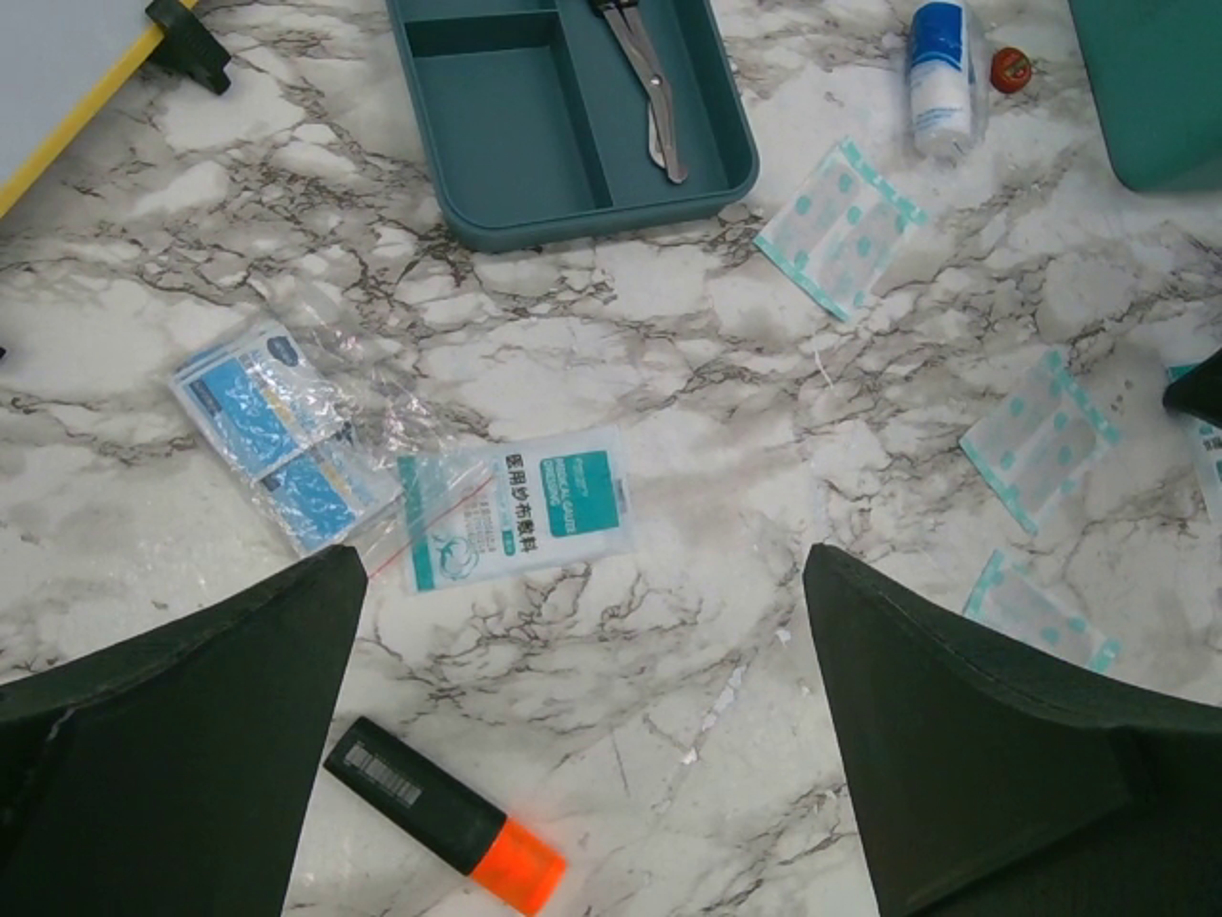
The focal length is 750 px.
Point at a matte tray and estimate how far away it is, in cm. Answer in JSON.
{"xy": [531, 106], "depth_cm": 36.8}
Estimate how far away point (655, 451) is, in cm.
35.7
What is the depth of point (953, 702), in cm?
8.6
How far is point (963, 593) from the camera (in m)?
0.386
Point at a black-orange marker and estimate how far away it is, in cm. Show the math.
Location: (443, 812)
Edge pixels: (425, 845), (466, 788)
Size in the image = sqrt((466 - 425)^2 + (845 - 788)^2) = 70 px
Actual size: about 2.6 cm
Distance from the camera = focal length * actual size / size in the image = 750 * 2.6 / 70 = 27.9 cm
